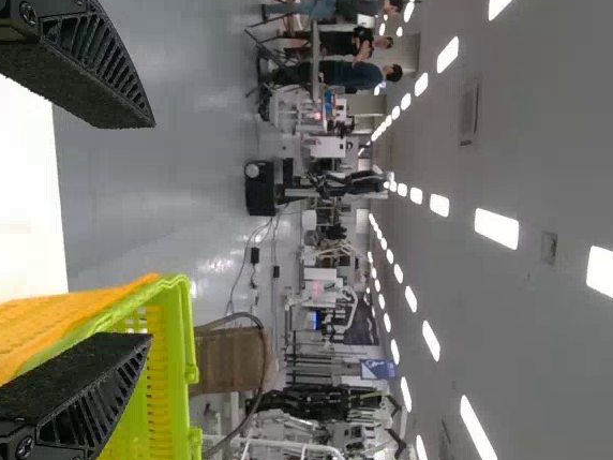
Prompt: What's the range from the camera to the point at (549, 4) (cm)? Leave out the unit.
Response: 349.1

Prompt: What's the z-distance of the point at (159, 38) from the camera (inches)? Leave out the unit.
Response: 97.5

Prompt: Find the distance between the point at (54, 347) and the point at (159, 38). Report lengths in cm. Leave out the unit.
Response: 260.0

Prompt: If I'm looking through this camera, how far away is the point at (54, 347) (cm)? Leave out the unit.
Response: 29.3

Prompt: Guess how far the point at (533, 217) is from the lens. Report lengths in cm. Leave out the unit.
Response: 370.1

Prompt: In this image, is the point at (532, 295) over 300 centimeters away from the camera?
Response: yes

